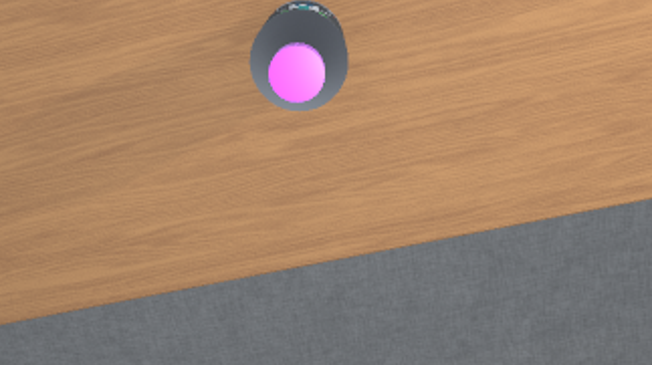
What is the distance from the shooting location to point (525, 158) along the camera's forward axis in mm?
546

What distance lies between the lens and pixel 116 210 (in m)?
0.557

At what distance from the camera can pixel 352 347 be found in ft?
4.489

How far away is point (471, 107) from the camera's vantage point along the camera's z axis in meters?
0.534

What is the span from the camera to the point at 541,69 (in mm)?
526

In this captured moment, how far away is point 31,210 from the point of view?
55.7 centimetres

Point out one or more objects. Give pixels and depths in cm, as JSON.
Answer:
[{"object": "bottle", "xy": [299, 57], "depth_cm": 38.6}]

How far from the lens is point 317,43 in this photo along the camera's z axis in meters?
0.406
